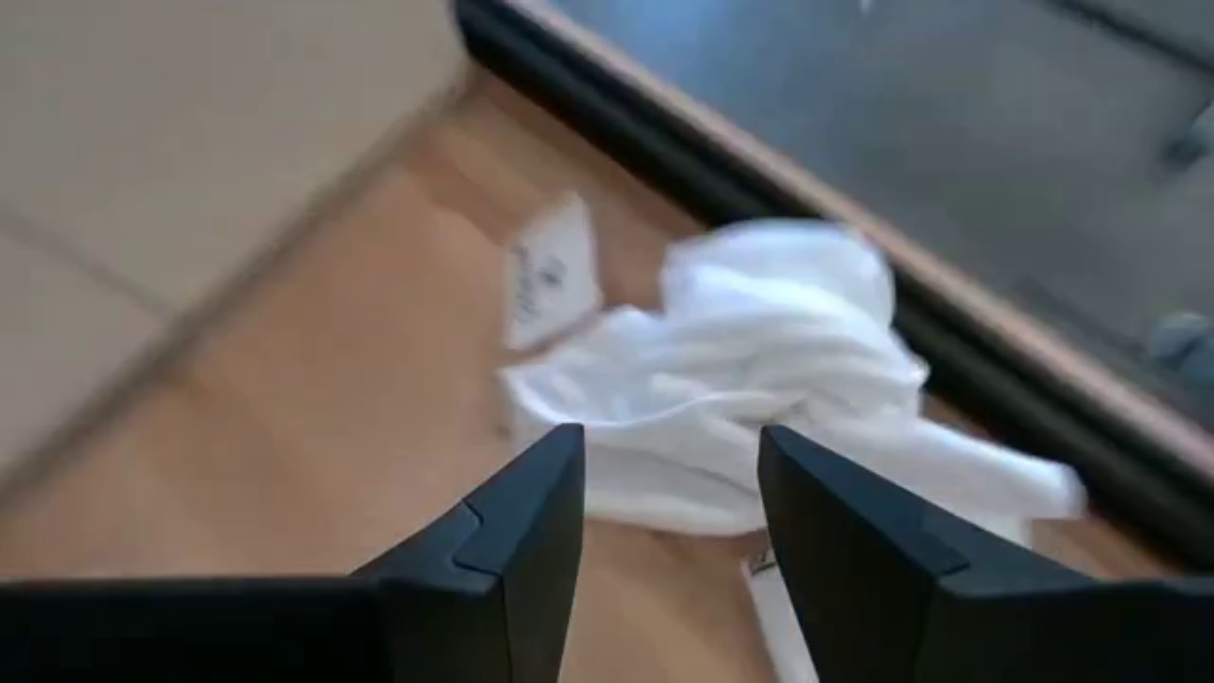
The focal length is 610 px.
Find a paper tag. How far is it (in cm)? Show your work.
Location: (551, 266)
Edge pixels: (509, 274), (596, 274)
Size in pixels = 596 - 509 = 87 px
Real size ≈ 3.2 cm
Depth = focal length * real size / size in pixels = 610 * 3.2 / 87 = 22.4 cm
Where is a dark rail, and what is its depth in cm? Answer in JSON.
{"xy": [797, 209], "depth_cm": 21.0}
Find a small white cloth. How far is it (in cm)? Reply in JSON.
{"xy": [761, 370], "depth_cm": 17.5}
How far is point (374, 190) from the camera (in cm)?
23.8
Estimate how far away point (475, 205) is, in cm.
23.4
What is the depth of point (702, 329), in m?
0.181
